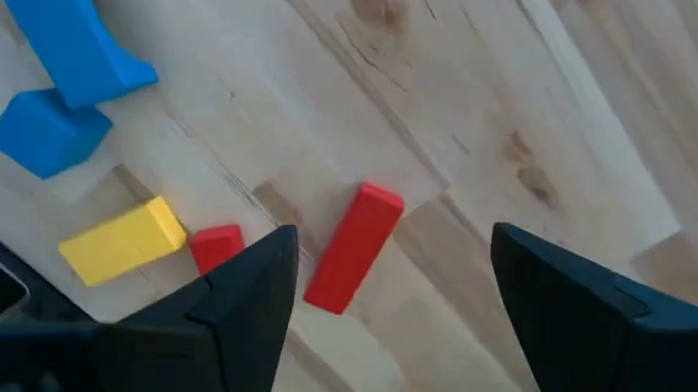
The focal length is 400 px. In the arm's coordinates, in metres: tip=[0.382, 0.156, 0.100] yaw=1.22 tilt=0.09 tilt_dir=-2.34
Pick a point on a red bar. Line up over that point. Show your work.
Red bar: at (353, 248)
Going straight down, the gripper lands at: (397, 143)
Gap right in the image ≈ -0.021 m
Gap up in the image ≈ -0.056 m
Image right, in the arm's axes = (cos(yaw), sin(yaw)) = (cos(1.22), sin(1.22)) = (0.344, 0.939)
Image up, in the arm's axes = (-sin(yaw), cos(yaw)) = (-0.939, 0.344)
Move = gap right × image right + gap up × image up = -0.021 × (0.344, 0.939) + (-0.056) × (-0.939, 0.344) = (0.045, -0.039) m
Target = tip + move = (0.382, 0.156) + (0.045, -0.039) = (0.427, 0.117) m
Length of the move = √(0.045² + (-0.039)²) = 0.060 m
Lined up before the move (within 0.02 m)? 0.060 ≥ 0.02, so no
